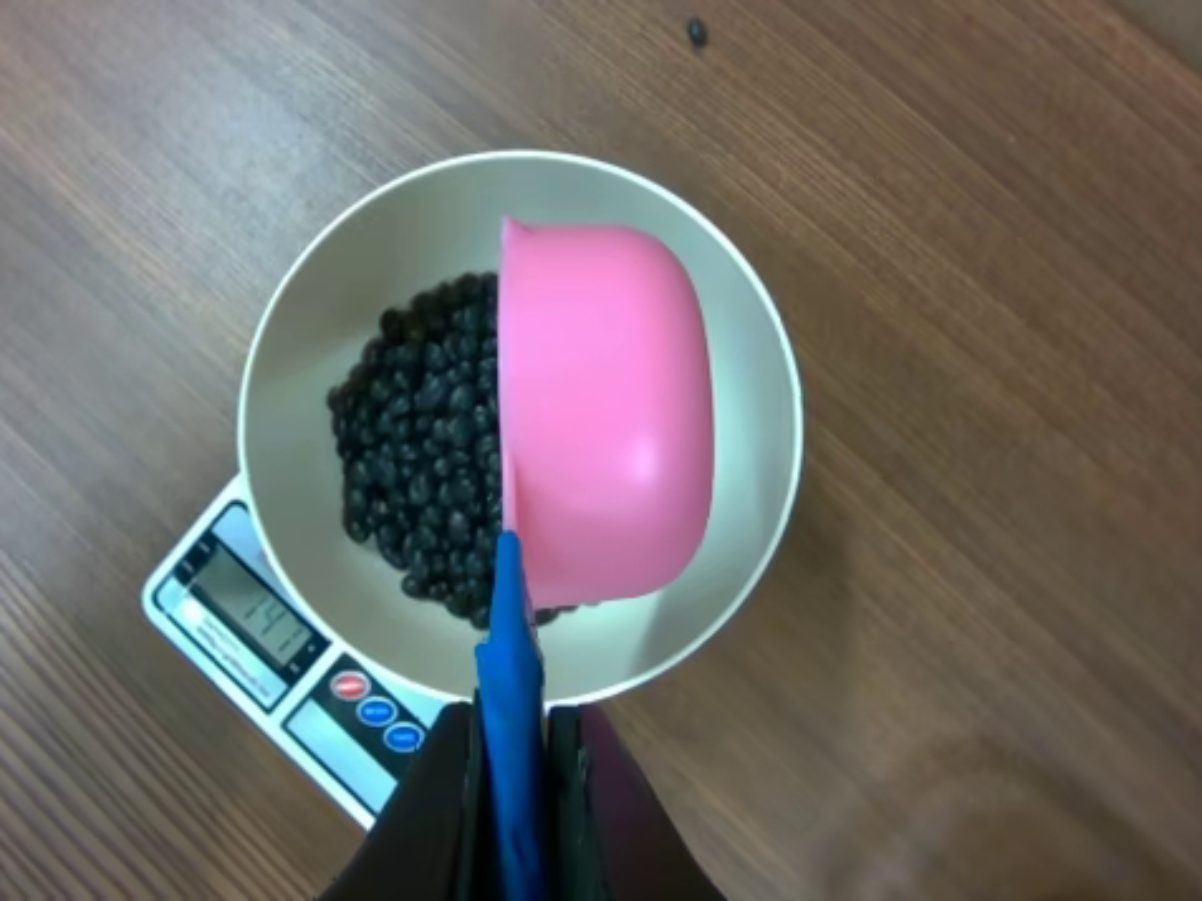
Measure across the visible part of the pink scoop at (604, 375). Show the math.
Actual span ~ 6.3 cm
Edges: (598, 229), (614, 597)
Span in the image = sqrt((614 - 598)**2 + (597 - 229)**2) = 368 px
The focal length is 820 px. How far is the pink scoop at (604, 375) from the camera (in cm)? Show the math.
Depth = focal length * actual span / span in the image = 820 * 6.3 / 368 = 14.0 cm
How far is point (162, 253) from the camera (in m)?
0.360
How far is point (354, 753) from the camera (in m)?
0.316
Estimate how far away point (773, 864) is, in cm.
32.4
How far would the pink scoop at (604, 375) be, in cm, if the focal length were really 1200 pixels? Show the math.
Depth = focal length * actual span / span in the image = 1200 * 6.3 / 368 = 20.5 cm
